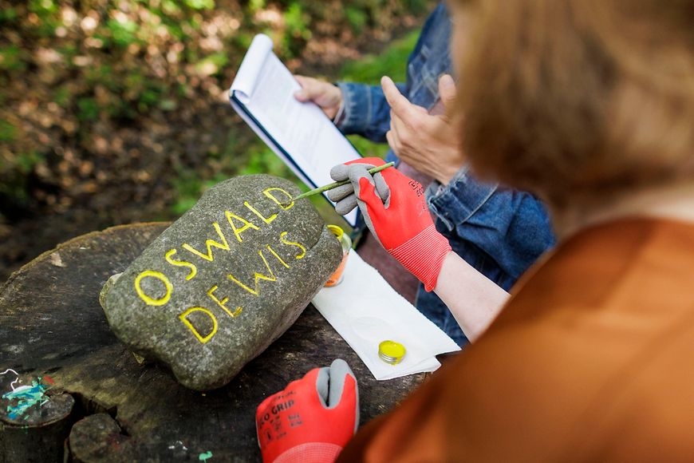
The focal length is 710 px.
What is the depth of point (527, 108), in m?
0.536
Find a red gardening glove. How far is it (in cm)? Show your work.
Location: (393, 215)
Opposite edges: (345, 164), (439, 271)
Size in pixels = sqrt((439 - 345)^2 + (271 - 164)^2) = 142 px
Real size: about 18.2 cm
Distance = focal length * real size / size in pixels = 710 * 18.2 / 142 = 91.0 cm
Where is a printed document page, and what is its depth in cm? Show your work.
Location: (288, 116)
Opposite edges: (245, 57), (355, 213)
Size in pixels = sqrt((355 - 245)^2 + (213 - 57)^2) = 191 px
Real size: about 28.3 cm
Distance = focal length * real size / size in pixels = 710 * 28.3 / 191 = 105.2 cm
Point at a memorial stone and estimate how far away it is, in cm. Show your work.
Location: (222, 280)
Opposite edges: (131, 350), (315, 211)
Size in pixels = sqrt((315 - 131)^2 + (350 - 211)^2) = 231 px
Real size: about 27.0 cm
Distance = focal length * real size / size in pixels = 710 * 27.0 / 231 = 83.0 cm
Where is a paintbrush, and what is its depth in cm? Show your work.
Location: (339, 183)
Opposite edges: (289, 201), (394, 163)
Size in pixels = sqrt((394 - 289)^2 + (201 - 163)^2) = 112 px
Real size: about 14.2 cm
Distance = focal length * real size / size in pixels = 710 * 14.2 / 112 = 90.0 cm
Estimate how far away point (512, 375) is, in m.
0.560
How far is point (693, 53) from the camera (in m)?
0.508
